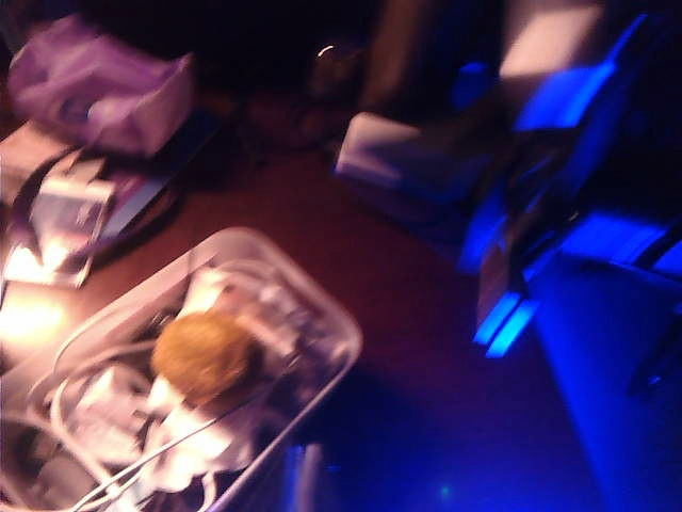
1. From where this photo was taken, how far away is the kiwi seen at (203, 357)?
approximately 30.1 cm
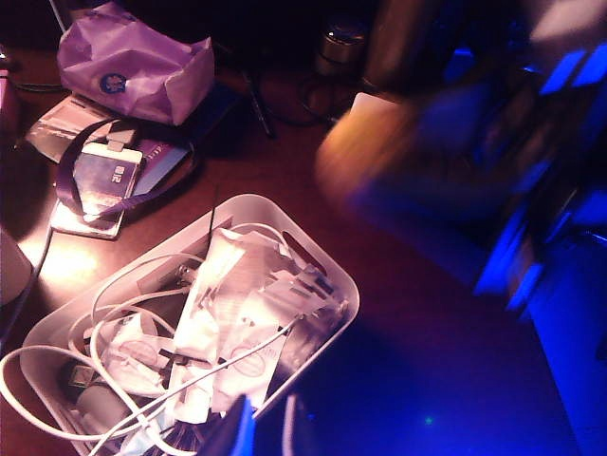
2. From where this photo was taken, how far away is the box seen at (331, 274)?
approximately 36.8 cm
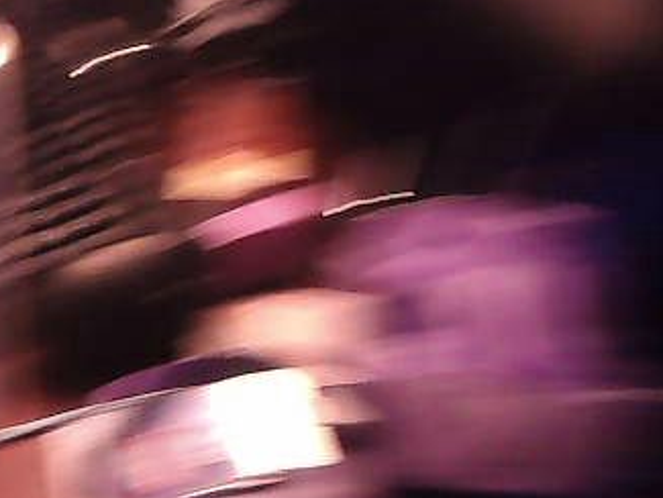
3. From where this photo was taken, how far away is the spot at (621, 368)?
approximately 41.6 cm
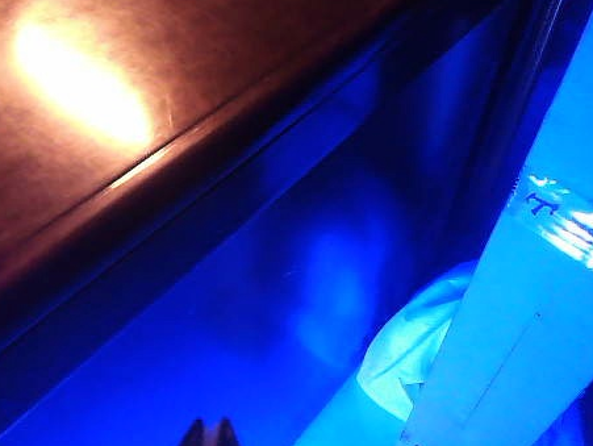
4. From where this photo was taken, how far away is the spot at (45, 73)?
approximately 26.0 cm
